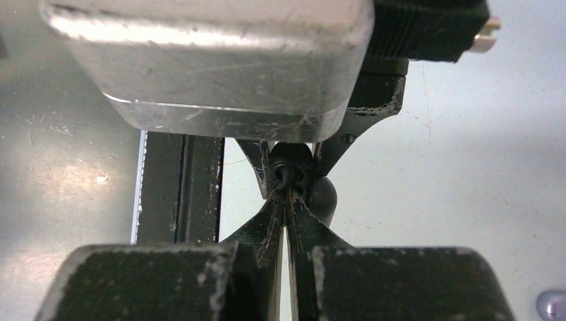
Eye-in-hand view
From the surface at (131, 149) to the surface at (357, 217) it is 36.0 cm.
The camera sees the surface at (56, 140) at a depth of 45.3 cm.
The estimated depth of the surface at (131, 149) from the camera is 44.5 cm.
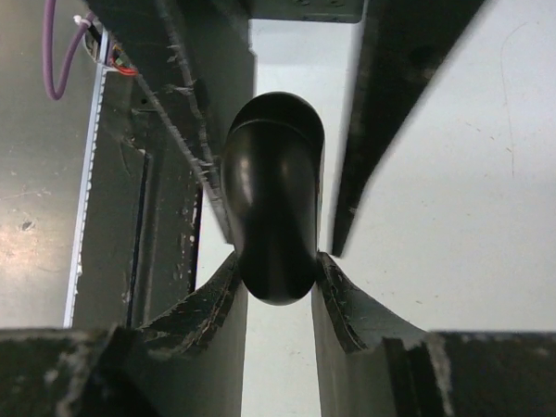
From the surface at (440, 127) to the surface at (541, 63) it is 12.3 cm.
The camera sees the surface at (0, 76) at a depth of 45.7 cm.
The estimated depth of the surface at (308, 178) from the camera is 9.5 cm.
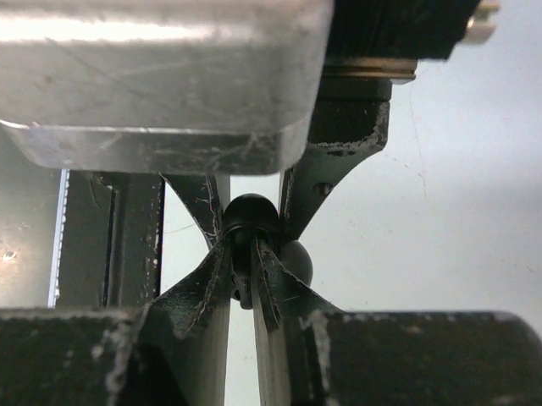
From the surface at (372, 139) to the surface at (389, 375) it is 7.0 cm.
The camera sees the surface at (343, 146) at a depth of 9.6 cm.
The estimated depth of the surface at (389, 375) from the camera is 3.1 cm.
